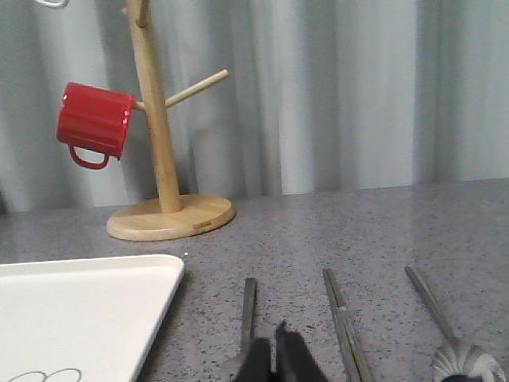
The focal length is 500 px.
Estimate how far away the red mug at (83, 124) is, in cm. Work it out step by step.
Real size ~ 6.8 cm
Edge pixels: (59, 118), (125, 135)
Size in the image = sqrt((125 - 59)**2 + (135 - 118)**2) = 68 px
Distance from the camera = focal length * real size / size in the image = 500 * 6.8 / 68 = 50.0 cm
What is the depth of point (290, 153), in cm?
66.0
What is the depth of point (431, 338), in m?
0.323
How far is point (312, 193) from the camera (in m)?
0.670
